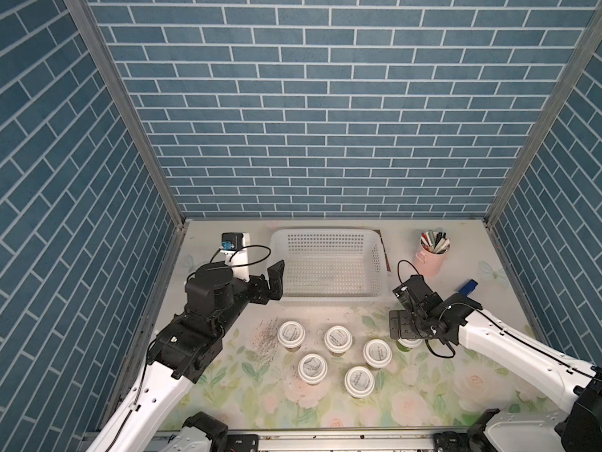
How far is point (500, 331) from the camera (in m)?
0.524
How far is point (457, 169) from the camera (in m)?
1.103
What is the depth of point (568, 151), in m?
0.890
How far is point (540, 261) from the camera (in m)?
1.003
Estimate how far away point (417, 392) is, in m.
0.844
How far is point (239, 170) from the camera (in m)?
1.100
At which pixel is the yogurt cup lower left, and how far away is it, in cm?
(313, 368), 81.6 cm
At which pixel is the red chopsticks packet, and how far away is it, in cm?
(384, 246), 113.7 cm
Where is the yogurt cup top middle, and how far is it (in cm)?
(338, 340), 86.3 cm
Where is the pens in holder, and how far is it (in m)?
(436, 243), 1.034 m
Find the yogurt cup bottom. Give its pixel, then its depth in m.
(359, 381), 0.793 m
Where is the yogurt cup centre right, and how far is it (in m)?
(377, 354), 0.842 m
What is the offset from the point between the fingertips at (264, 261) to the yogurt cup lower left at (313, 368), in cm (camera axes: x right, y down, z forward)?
10.0, 27.3, 11.0
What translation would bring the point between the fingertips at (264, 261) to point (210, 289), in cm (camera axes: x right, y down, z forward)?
-4.0, 3.3, -22.6
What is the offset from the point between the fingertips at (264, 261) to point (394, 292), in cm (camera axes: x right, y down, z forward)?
27.5, 6.5, -2.2
